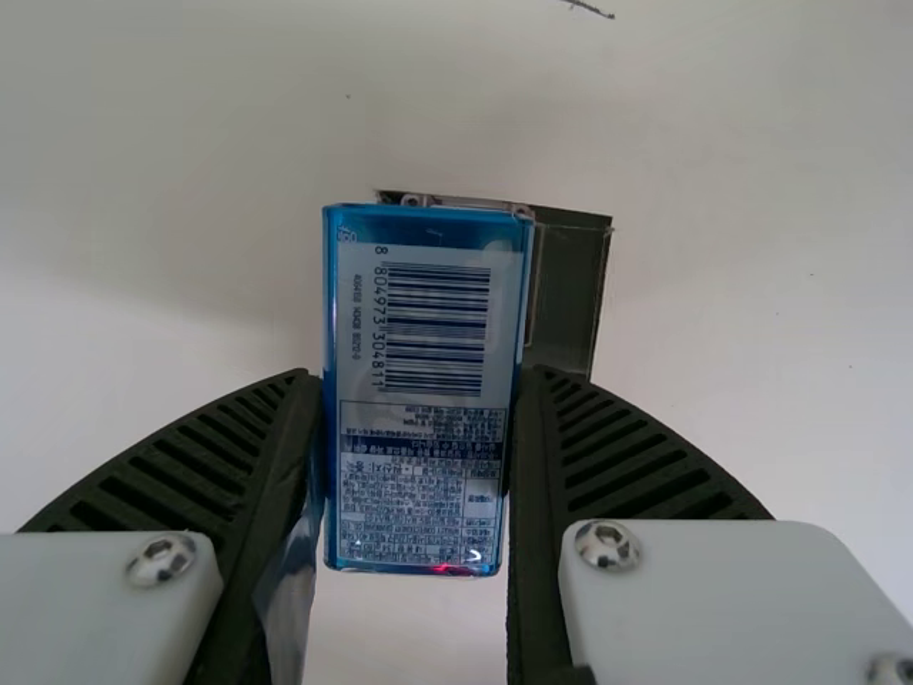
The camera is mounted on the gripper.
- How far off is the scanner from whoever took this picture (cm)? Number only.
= 16.7
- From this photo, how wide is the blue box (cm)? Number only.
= 3.8
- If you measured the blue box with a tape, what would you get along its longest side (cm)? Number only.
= 7.7
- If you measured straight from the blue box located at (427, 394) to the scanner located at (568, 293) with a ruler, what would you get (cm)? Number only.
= 7.1
